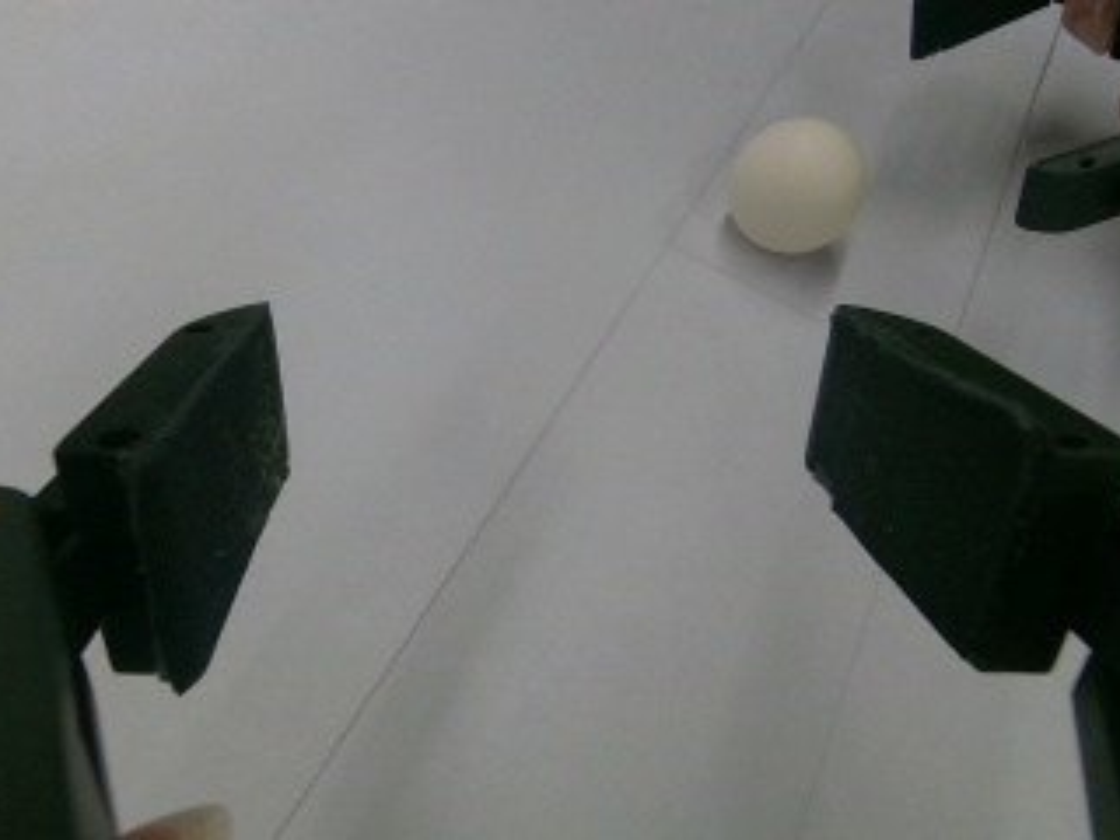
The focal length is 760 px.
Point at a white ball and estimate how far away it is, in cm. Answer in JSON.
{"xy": [796, 166], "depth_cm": 21.7}
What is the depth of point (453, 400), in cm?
20.3
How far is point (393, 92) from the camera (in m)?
0.271
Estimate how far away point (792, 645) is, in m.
0.178
